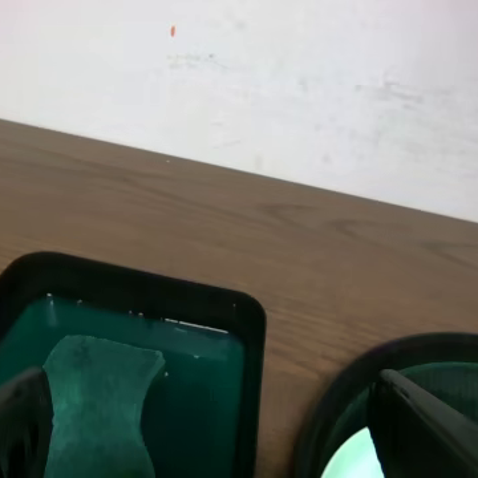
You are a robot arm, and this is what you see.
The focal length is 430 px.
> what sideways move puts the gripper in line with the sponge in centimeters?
6.2 centimeters left, more or less.
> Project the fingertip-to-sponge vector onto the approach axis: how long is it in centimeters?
Looks like 12.1 centimeters.
